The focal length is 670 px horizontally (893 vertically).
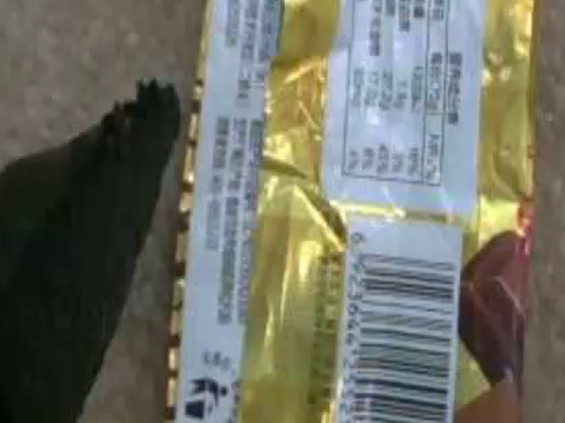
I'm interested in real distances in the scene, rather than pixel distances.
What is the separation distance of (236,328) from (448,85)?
0.194 ft

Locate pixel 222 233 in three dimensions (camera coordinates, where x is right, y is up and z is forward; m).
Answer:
(-0.012, -0.003, 0.141)

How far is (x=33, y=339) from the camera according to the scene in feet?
0.275

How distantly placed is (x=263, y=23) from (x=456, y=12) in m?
0.041

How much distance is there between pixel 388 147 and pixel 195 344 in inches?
1.98

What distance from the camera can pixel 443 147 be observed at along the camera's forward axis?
0.142 meters

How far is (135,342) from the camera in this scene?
0.516ft

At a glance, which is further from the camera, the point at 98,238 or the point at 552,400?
the point at 552,400

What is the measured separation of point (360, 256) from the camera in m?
0.143

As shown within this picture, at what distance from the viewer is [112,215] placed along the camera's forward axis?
102 millimetres

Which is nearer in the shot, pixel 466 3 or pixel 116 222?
pixel 116 222

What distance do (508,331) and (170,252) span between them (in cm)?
7.5

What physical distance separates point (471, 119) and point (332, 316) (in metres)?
0.044

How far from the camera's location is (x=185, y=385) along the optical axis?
143 mm

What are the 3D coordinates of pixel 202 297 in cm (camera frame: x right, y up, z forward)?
(-1.6, -1.3, 14.2)

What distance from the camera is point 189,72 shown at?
153mm

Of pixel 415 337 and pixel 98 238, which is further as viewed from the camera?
pixel 415 337

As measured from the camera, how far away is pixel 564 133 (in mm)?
153

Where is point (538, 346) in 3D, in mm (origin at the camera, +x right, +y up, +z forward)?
(62, -25, 157)

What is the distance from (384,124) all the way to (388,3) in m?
0.020

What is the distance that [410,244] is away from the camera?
144 mm
